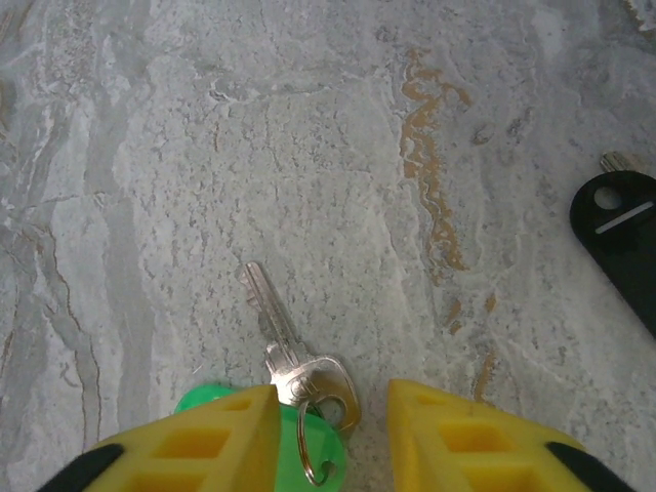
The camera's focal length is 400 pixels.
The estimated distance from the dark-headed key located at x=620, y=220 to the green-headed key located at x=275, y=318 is 91mm.
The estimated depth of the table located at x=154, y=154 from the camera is 137mm.
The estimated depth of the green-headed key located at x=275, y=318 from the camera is 112mm.
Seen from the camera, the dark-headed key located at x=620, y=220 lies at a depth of 96mm.
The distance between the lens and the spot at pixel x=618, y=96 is 107mm.
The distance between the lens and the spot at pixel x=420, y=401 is 79mm.
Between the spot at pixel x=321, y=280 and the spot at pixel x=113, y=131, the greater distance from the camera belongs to the spot at pixel x=113, y=131.
